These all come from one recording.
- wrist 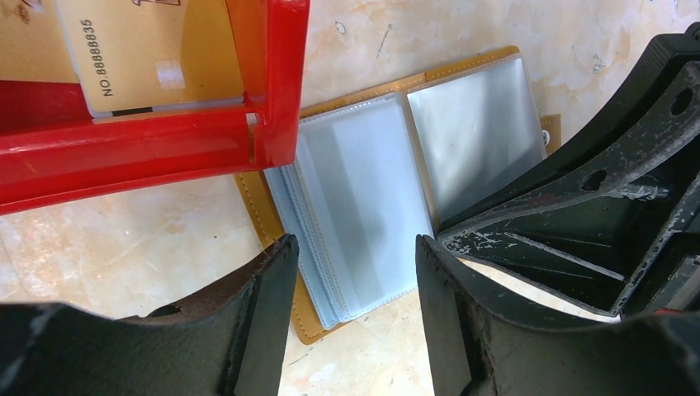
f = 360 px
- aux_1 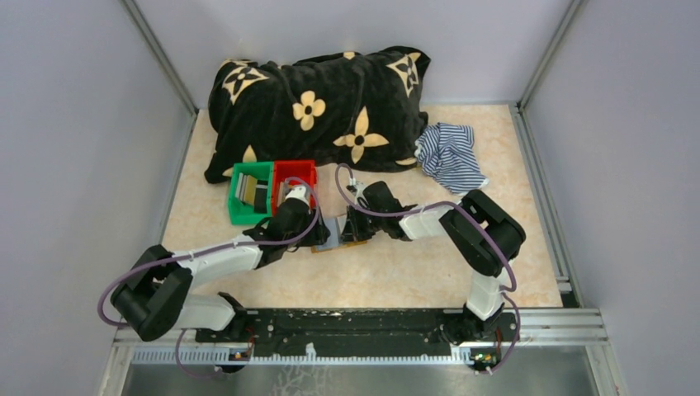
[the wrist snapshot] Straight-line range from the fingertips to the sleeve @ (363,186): 3 centimetres.
